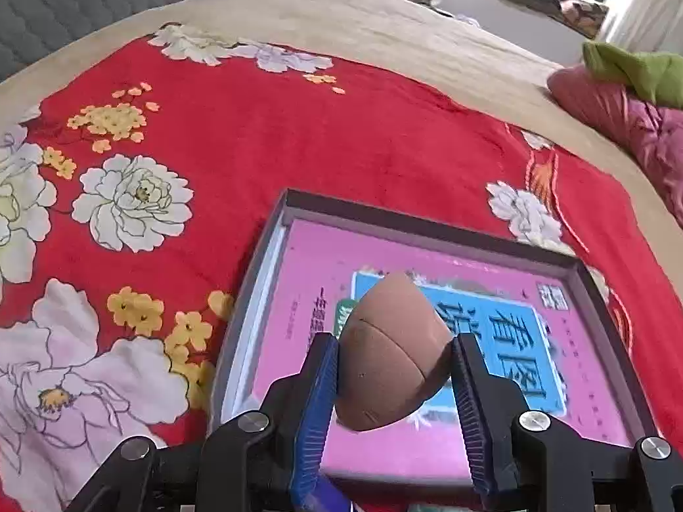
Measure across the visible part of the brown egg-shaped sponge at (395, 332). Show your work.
Physical span ≈ 4.7 cm
Edges: (391, 424), (398, 272)
Span in the image = √((398 - 391)² + (424 - 272)²) = 152 px
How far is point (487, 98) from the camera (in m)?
0.794
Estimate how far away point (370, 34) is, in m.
0.876
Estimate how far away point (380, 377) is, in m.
0.112
